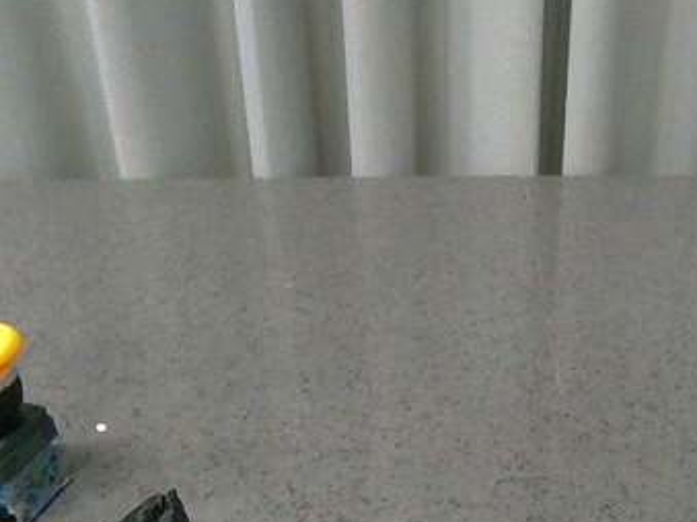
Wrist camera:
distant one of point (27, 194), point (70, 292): point (27, 194)
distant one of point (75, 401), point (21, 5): point (21, 5)
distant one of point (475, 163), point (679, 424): point (475, 163)
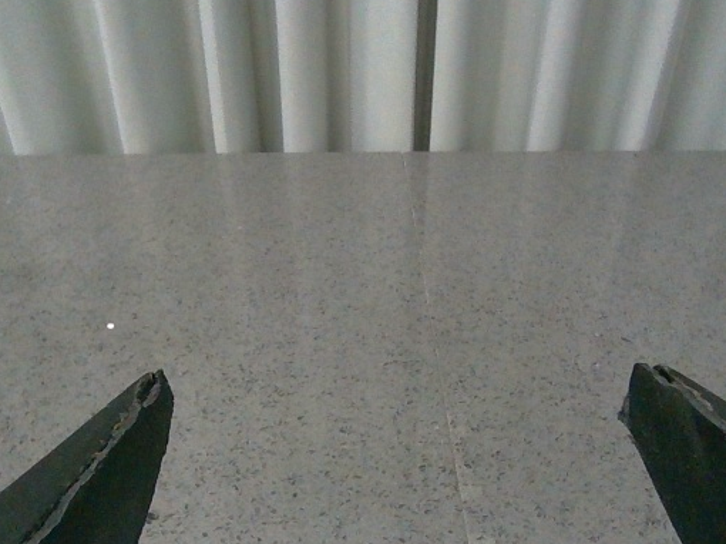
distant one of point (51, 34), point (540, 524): point (51, 34)
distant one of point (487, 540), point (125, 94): point (125, 94)
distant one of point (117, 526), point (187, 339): point (187, 339)
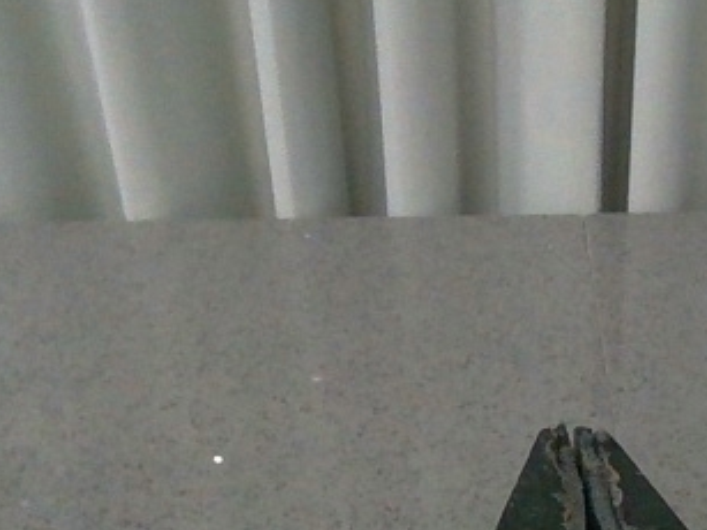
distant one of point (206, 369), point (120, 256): point (120, 256)
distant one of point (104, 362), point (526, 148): point (526, 148)
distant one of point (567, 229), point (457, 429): point (567, 229)
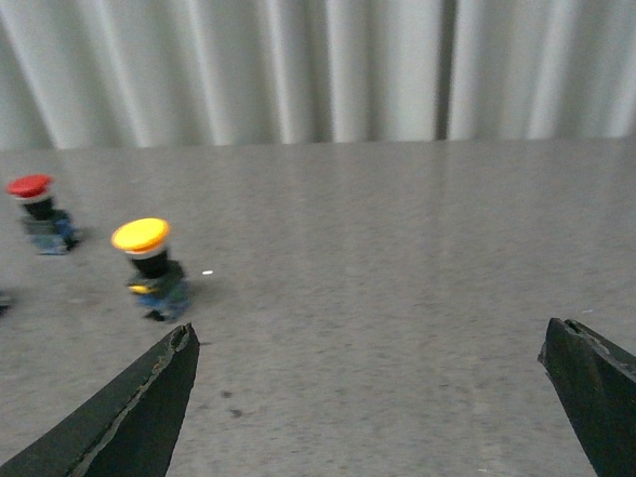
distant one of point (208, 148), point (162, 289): point (208, 148)
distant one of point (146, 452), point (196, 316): point (196, 316)
